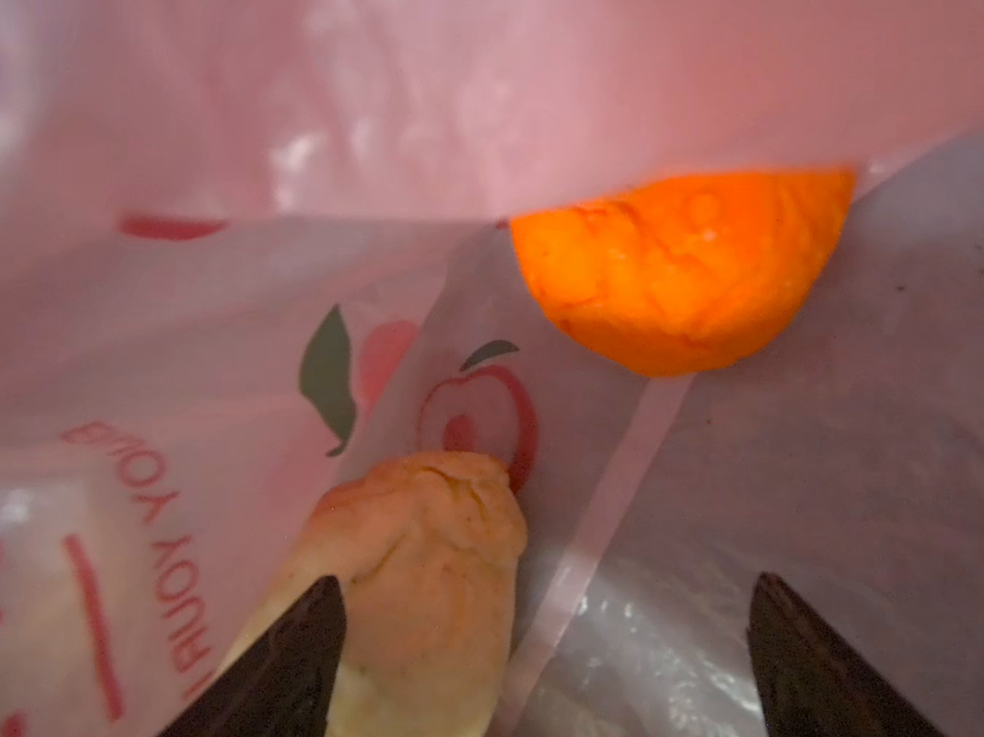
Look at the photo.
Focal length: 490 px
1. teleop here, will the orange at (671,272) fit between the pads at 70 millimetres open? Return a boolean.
true
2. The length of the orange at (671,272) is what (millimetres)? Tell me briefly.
Maybe 56 millimetres.
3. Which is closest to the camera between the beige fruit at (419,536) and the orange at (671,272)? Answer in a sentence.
That's the orange.
